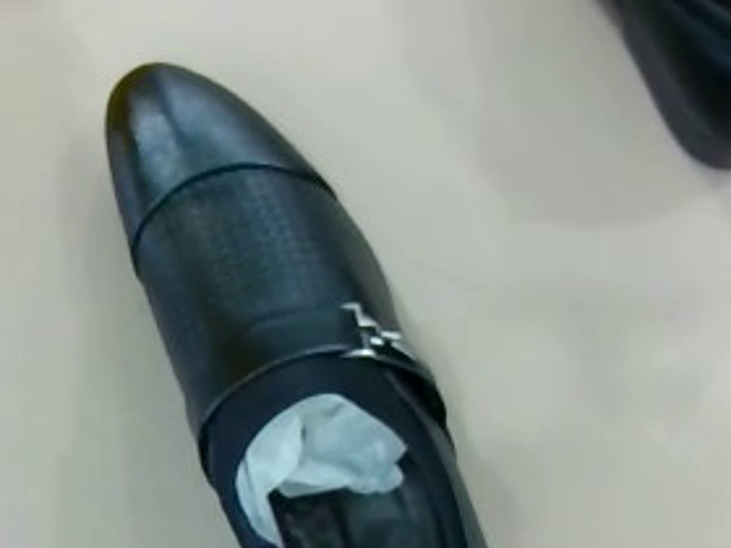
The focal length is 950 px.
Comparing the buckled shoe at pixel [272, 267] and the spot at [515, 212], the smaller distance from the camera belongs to the buckled shoe at pixel [272, 267].
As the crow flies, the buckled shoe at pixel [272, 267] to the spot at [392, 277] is 8 centimetres.
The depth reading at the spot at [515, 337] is 39 centimetres.
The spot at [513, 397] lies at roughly 38 centimetres from the camera.
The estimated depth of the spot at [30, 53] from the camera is 42 centimetres.
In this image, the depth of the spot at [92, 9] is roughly 42 centimetres.
